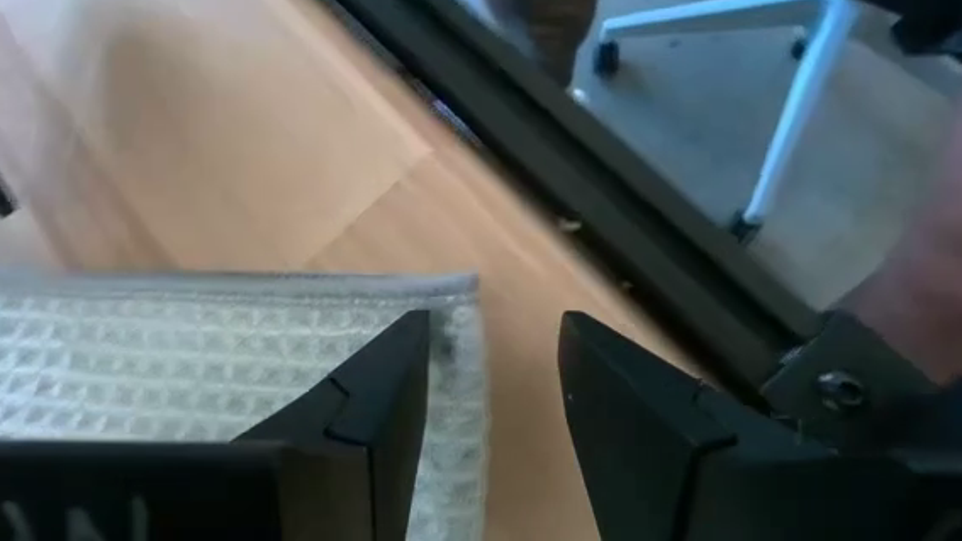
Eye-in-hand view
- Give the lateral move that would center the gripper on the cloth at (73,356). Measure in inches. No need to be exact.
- Best guess: 4 inches to the left.
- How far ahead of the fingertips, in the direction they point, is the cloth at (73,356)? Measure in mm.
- Approx. 20 millimeters.
